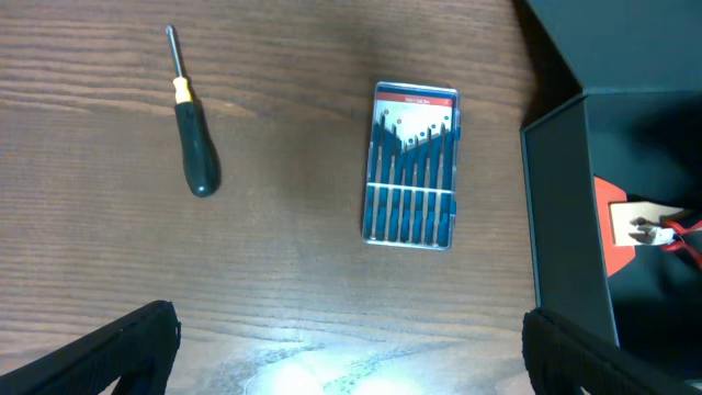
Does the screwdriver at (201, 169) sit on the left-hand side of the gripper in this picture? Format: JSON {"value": true}
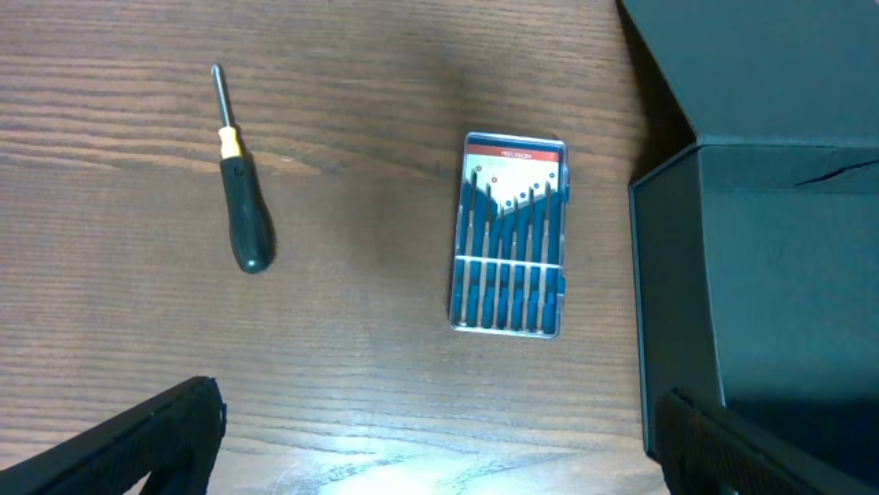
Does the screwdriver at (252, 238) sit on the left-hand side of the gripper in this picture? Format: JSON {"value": true}
